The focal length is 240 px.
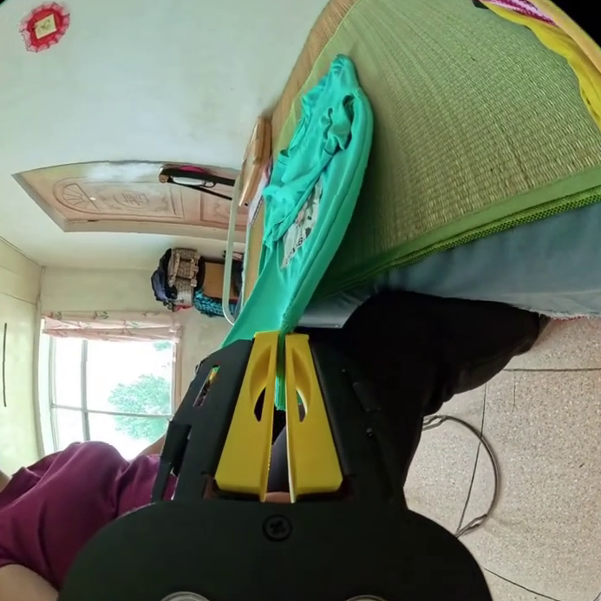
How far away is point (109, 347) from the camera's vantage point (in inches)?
94.94

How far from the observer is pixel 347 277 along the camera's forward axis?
310mm

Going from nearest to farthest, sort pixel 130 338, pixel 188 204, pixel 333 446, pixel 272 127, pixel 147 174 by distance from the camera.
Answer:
1. pixel 333 446
2. pixel 272 127
3. pixel 147 174
4. pixel 188 204
5. pixel 130 338

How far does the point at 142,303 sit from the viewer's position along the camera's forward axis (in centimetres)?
249.4

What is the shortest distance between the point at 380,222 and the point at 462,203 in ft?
0.35

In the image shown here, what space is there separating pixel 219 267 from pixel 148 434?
232.4 centimetres

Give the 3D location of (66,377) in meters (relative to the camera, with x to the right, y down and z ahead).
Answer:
(-3.061, 0.879, 2.122)

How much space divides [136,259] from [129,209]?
0.92 meters

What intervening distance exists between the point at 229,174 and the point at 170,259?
1142 mm

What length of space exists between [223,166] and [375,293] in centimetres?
133.9

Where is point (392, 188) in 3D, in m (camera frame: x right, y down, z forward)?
(0.101, -0.124, 0.247)

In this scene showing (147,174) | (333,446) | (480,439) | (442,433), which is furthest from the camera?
(147,174)

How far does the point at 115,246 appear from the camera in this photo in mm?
2010

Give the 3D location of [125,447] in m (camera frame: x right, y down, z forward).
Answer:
(-2.301, 1.860, 2.251)

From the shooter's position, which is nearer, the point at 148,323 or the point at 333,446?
the point at 333,446

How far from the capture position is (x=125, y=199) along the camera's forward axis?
144.3 cm

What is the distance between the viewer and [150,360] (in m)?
2.58

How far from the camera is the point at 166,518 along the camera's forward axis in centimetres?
3.4

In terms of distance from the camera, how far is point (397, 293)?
0.870ft

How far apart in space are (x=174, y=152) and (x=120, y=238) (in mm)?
1311

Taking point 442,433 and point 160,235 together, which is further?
point 160,235

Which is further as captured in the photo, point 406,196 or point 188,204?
point 188,204

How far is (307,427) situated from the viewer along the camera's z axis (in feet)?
0.22
